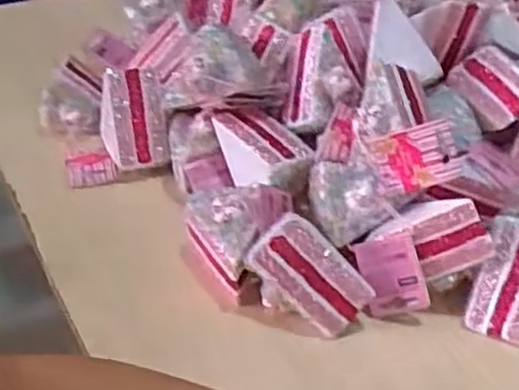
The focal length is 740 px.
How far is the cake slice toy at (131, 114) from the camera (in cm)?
63.9
